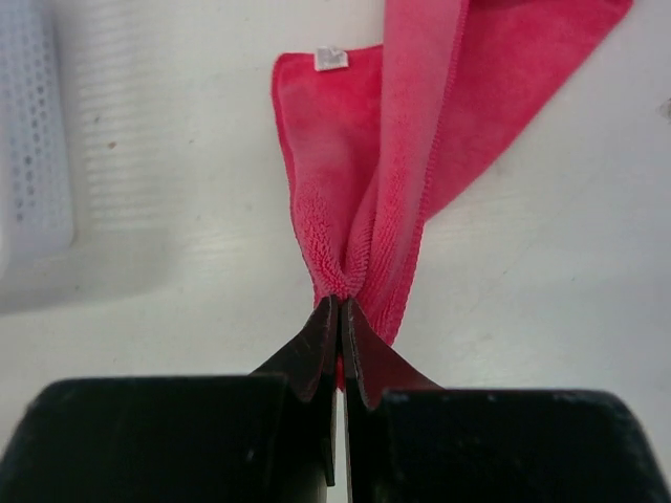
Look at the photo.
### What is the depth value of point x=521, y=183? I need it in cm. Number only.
30.5

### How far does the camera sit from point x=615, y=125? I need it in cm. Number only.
29.7

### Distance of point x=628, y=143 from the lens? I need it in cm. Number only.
29.6

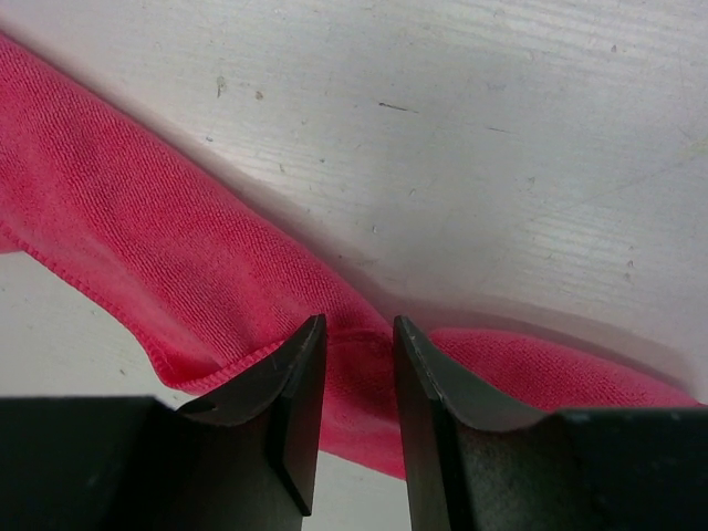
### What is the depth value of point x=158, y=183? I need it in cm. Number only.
15.3

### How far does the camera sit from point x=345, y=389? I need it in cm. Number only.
15.4

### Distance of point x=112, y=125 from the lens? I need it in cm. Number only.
15.4

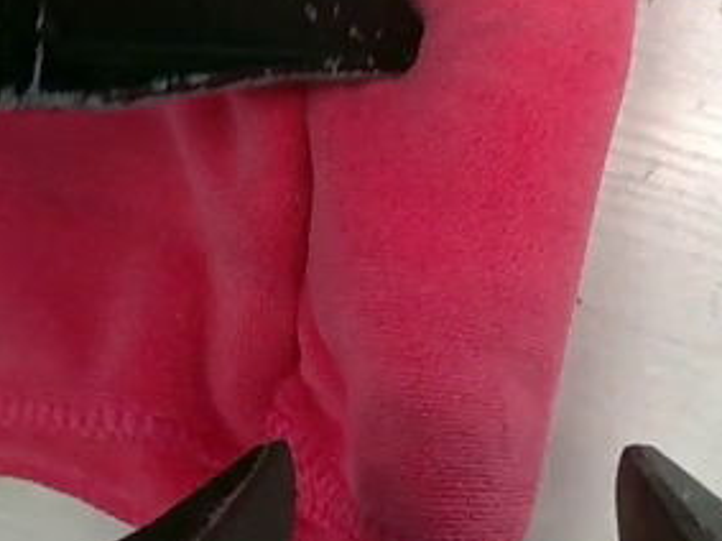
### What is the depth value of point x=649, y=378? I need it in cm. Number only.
21.1

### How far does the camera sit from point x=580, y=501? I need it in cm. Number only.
21.4

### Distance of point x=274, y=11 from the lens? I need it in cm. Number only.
16.5

